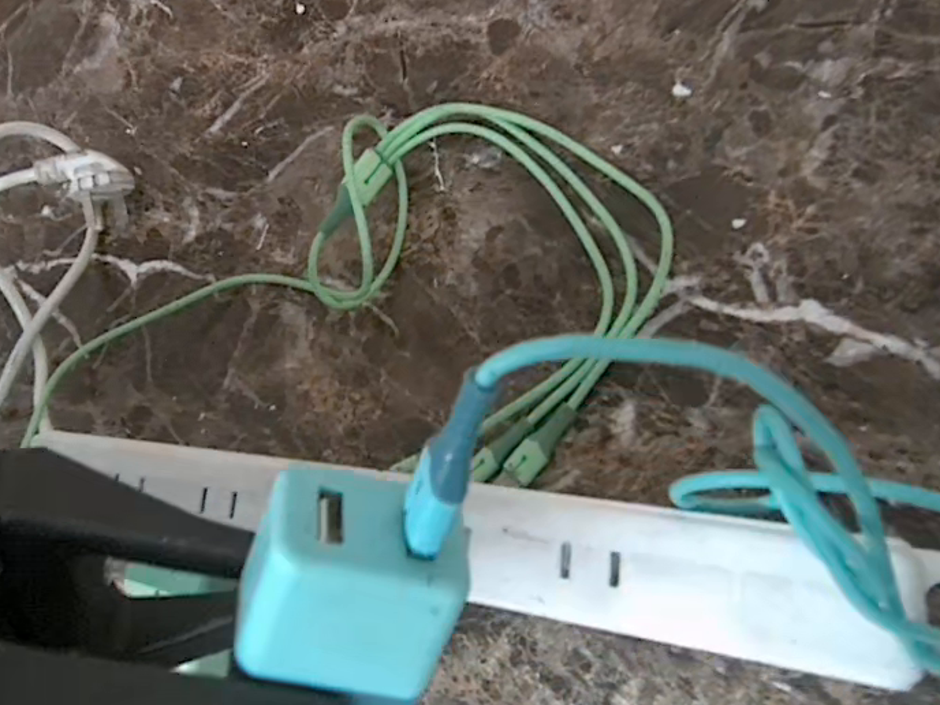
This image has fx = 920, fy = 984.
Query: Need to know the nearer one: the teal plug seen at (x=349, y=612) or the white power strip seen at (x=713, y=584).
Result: teal plug
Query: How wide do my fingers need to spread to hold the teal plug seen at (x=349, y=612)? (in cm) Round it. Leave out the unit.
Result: 4
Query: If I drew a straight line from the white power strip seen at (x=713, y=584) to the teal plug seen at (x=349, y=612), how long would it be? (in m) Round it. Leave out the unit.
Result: 0.10
